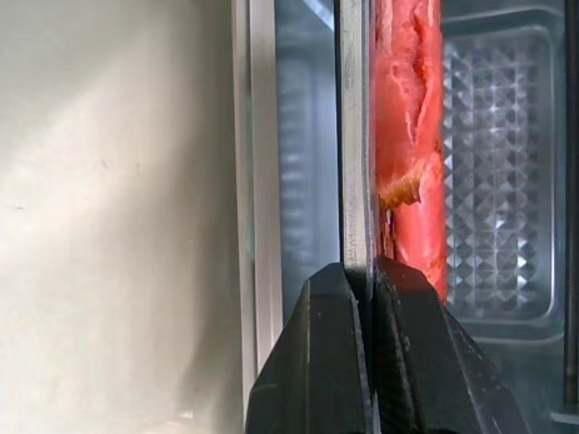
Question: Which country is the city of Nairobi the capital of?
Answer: Nairobi is the capital of Kenya.

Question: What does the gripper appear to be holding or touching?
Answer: It appears to be gripping a long, thin, upright bar or edge between its dark fingers.

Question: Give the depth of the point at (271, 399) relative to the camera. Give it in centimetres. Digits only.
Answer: 6.1

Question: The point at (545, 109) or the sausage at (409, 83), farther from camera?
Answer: point at (545, 109)

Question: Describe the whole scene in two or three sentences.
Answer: A dark gripper reaches in from the bottom of the view, next to a long, thin bar with a metallic look. Reddish, sausage-like pieces lie behind the bar, beside a clear container with a patterned base. A plain, pale surface with a raised edge fills the left side.

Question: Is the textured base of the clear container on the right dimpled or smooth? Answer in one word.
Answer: Dimpled

